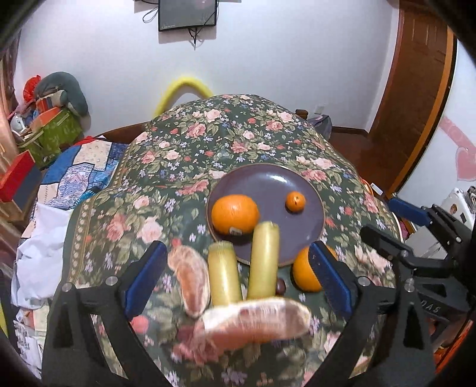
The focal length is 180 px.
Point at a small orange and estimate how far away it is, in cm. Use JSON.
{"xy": [235, 214], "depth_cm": 23.0}
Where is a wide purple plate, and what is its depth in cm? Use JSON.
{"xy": [267, 183], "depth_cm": 33.3}
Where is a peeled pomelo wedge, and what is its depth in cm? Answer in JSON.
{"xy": [223, 328], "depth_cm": 14.3}
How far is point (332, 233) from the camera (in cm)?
27.1
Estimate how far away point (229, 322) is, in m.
0.146
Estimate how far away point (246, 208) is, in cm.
23.7
